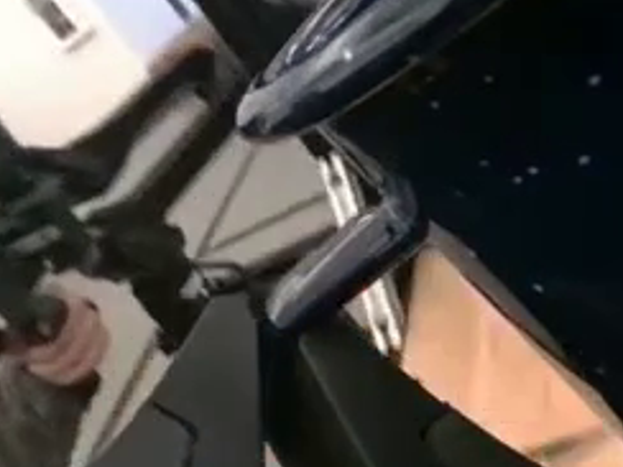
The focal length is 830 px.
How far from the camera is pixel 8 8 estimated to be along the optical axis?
4684 millimetres

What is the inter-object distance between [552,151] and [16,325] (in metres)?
0.63

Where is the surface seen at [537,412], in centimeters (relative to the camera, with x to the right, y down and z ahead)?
(12.0, 9.6, 47.3)

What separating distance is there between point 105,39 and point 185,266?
448.5 cm

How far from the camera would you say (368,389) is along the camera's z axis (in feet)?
0.26

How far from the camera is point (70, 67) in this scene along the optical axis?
191.35 inches

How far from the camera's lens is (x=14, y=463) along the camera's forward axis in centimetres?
76.0

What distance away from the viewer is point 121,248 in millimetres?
742

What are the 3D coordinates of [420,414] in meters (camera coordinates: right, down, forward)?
(0.009, 0.016, 0.075)

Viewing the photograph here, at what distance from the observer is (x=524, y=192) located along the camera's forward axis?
0.284 ft

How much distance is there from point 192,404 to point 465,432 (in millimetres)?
24

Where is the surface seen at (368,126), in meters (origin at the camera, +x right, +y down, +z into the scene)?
(0.006, -0.011, 0.086)

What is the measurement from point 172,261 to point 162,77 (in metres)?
0.18

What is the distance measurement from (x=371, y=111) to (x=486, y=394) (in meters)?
0.45

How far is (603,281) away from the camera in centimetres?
9.0

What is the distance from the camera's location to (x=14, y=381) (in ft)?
2.36

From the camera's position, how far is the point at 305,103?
3.18 inches
